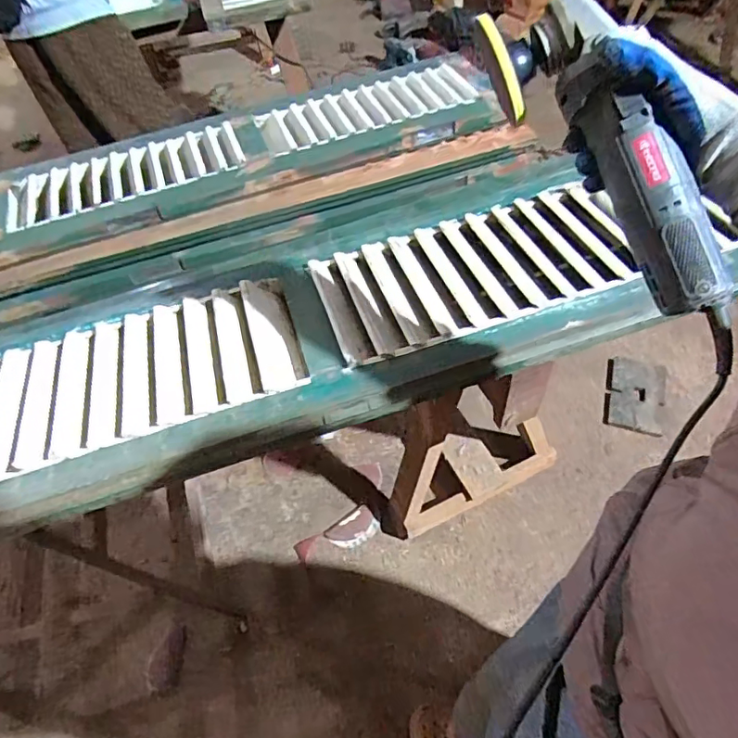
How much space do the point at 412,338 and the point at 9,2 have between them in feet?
4.652

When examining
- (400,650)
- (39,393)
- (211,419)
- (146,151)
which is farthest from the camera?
(400,650)

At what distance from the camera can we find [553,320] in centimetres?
67.9

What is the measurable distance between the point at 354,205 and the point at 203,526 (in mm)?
912

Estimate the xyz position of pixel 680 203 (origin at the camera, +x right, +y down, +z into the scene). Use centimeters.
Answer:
(23.4, -12.4, 40.7)

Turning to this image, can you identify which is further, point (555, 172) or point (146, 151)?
point (146, 151)

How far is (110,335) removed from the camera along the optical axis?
2.520 feet

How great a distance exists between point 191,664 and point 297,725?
0.323m

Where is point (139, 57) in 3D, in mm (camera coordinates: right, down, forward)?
(-742, -1005, 1751)

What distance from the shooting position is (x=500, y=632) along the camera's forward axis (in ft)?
4.113

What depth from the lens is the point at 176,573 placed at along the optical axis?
138.0 centimetres

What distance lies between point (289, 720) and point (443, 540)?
53.2 cm

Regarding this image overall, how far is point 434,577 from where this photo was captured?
1328 mm

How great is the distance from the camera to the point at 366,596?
1.327 metres

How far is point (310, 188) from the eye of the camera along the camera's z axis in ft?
3.608

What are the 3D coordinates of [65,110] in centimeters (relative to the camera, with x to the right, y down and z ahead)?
(-88.6, -75.3, 158.0)

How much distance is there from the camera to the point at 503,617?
1268 mm

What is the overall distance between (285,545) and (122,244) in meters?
0.844

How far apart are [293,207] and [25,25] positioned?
101.2 centimetres

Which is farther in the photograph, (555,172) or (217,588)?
(217,588)

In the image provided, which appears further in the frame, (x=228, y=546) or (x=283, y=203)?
(x=228, y=546)

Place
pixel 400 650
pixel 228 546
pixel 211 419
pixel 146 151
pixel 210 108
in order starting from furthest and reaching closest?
pixel 210 108 > pixel 228 546 > pixel 400 650 > pixel 146 151 > pixel 211 419

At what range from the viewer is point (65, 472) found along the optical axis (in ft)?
2.004
